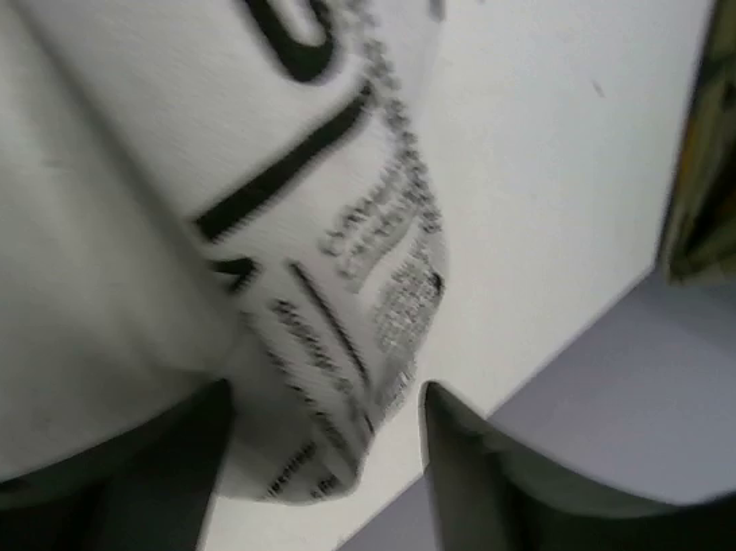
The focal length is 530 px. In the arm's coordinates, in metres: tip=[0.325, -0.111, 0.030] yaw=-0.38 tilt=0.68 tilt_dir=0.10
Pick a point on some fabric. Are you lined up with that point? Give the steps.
Fabric: at (717, 235)
Going straight down, the gripper lands at: (288, 358)
Error right in the image ≈ 0.213 m
Error up in the image ≈ 0.000 m
Image right, in the arm's axes = (cos(yaw), sin(yaw)) = (cos(-0.38), sin(-0.38)) = (0.929, -0.371)
Image up, in the arm's axes = (-sin(yaw), cos(yaw)) = (0.371, 0.929)
Move = error right × image right + error up × image up = 0.213 × (0.929, -0.371) + 0.000 × (0.371, 0.929) = (0.198, -0.079) m
New position = tip + move = (0.325, -0.111) + (0.198, -0.079) = (0.523, -0.190) m
Length of the move = √(0.198² + (-0.079)²) = 0.213 m
Lined up (within 0.02 m)? 0.213 ≥ 0.02, so no
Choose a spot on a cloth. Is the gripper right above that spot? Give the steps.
Cloth: at (74, 290)
Going straight down, the gripper lands at: (288, 358)
Error right in the image ≈ -0.051 m
Error up in the image ≈ 0.041 m
Image right, in the arm's axes = (cos(yaw), sin(yaw)) = (cos(-0.38), sin(-0.38)) = (0.929, -0.371)
Image up, in the arm's axes = (-sin(yaw), cos(yaw)) = (0.371, 0.929)
Move = error right × image right + error up × image up = -0.051 × (0.929, -0.371) + 0.041 × (0.371, 0.929) = (-0.032, 0.057) m
New position = tip + move = (0.325, -0.111) + (-0.032, 0.057) = (0.293, -0.054) m
Length of the move = √((-0.032)² + 0.057²) = 0.065 m
Lined up (within 0.02 m)? 0.065 ≥ 0.02, so no
